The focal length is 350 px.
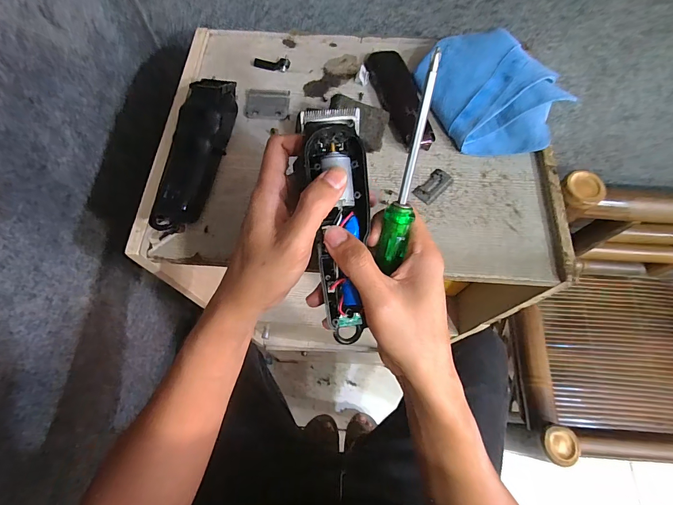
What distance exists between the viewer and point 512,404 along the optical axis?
792mm

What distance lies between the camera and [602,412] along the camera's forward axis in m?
0.823

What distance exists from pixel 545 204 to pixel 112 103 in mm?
558

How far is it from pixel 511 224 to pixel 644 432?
86.8 centimetres

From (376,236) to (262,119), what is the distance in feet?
0.678

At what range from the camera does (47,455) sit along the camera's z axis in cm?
40.2

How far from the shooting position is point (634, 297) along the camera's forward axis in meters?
0.886

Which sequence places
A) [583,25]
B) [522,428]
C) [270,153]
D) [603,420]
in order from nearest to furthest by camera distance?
[270,153]
[583,25]
[522,428]
[603,420]

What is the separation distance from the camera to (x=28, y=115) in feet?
1.174

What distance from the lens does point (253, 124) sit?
14.90 inches

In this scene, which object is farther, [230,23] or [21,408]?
[230,23]

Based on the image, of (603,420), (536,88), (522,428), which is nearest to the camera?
(536,88)

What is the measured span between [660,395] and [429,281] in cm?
93.4

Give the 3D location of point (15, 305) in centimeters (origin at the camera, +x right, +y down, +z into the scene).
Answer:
(-32.5, 5.4, 35.6)

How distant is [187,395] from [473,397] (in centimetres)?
50.2

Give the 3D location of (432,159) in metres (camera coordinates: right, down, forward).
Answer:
(0.099, -0.096, 0.361)

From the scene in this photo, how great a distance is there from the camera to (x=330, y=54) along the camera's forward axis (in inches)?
16.48

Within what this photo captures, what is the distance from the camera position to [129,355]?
0.548m

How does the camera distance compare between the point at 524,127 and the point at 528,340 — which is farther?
the point at 528,340

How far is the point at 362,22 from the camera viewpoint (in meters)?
0.448

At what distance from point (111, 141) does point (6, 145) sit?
16.8 cm

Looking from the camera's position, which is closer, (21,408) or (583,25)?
(21,408)

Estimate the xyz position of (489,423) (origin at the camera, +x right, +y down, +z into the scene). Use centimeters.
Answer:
(25.7, 28.7, 59.0)
